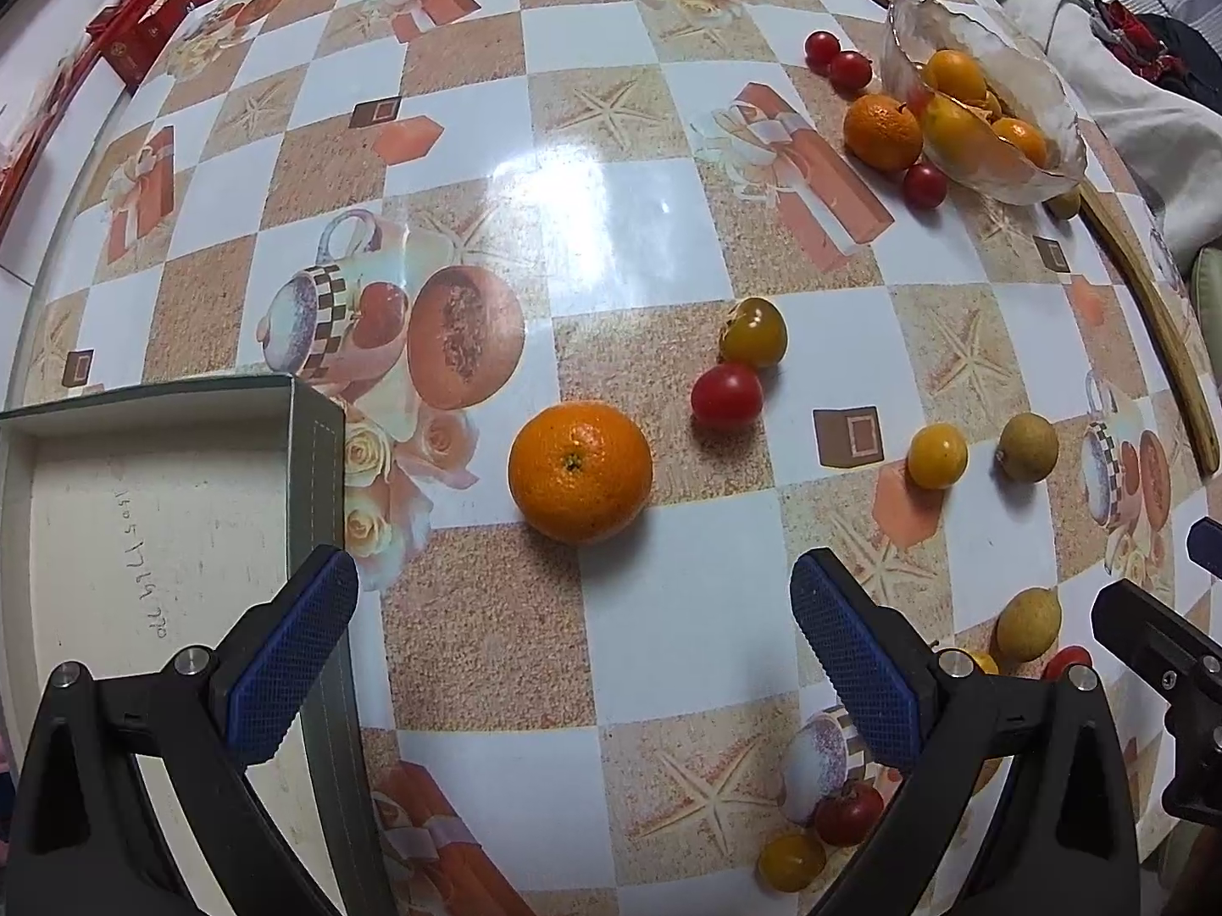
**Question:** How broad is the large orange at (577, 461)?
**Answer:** 3.7 cm or so.

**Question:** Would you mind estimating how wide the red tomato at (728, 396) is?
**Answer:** That'd be about 2.1 cm.

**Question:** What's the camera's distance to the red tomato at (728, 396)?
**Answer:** Depth: 14.5 cm.

